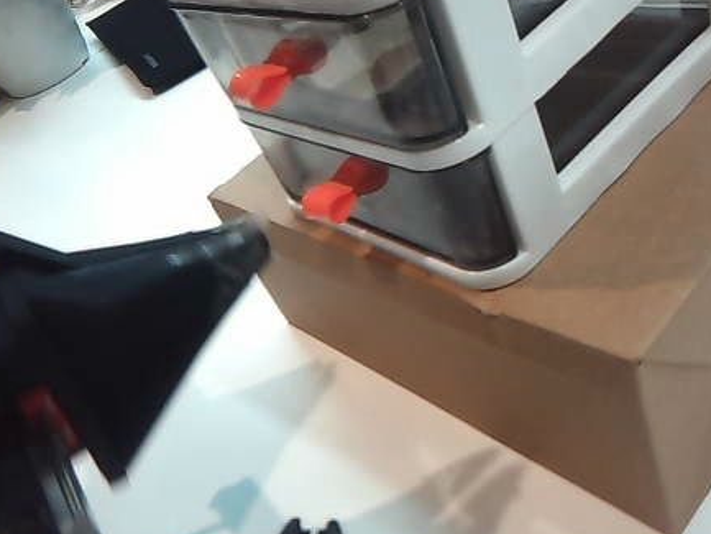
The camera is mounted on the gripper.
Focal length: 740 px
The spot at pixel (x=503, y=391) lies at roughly 0.270 metres from the camera.
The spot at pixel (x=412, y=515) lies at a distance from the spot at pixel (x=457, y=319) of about 0.093 metres.
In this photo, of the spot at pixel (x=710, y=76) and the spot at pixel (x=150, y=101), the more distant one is the spot at pixel (x=150, y=101).
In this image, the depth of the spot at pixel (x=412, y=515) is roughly 0.300 metres.
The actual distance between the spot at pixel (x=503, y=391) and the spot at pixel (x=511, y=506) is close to 0.049 metres.
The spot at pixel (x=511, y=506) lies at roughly 0.285 metres from the camera.
